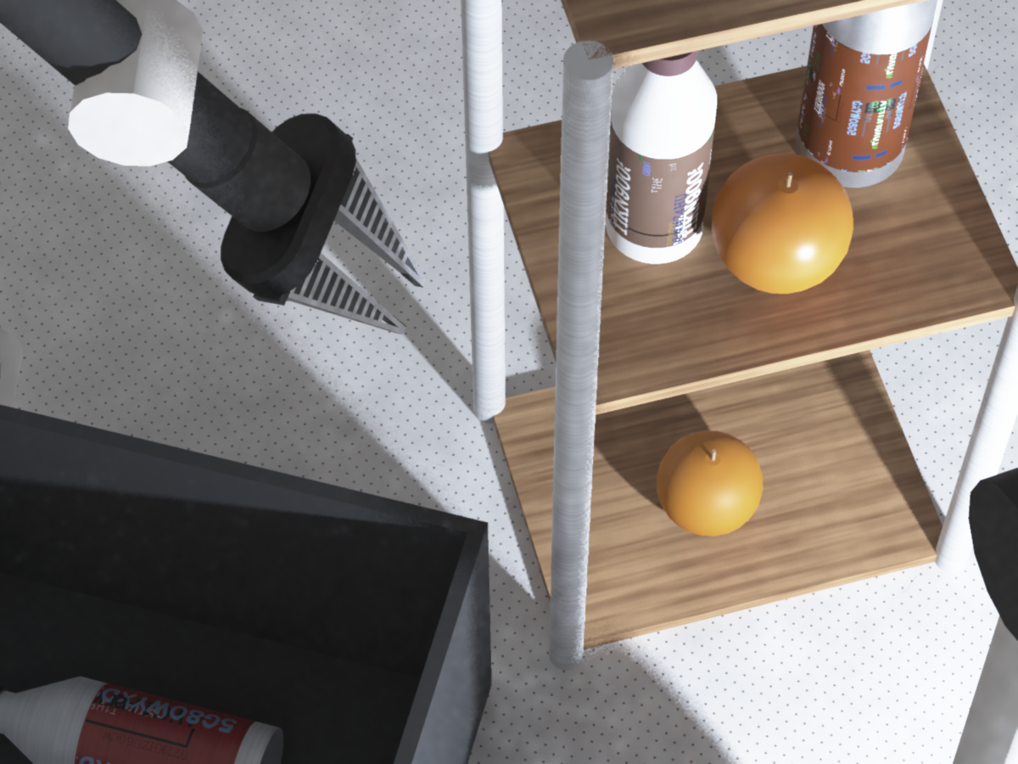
Which sits in front relative to the camera, the surface at (256, 569) or the bottle @ (659, 158)? the bottle @ (659, 158)
Depth estimate for the surface at (291, 437), please. (in m) 1.7 meters
Between the surface at (329, 71) and the surface at (37, 739), what's closest to the camera? the surface at (37, 739)
Tell me how far into the scene the surface at (870, 405) sits, measured from the camera. (in m) 1.7 meters
What depth does the camera see the surface at (556, 708) at? (in m) 1.6 meters
How far is the surface at (556, 708) away from the bottle @ (659, 158)? (in m) 0.4 meters
Estimate the distance between the camera and the surface at (25, 304). (in m) 1.7 meters
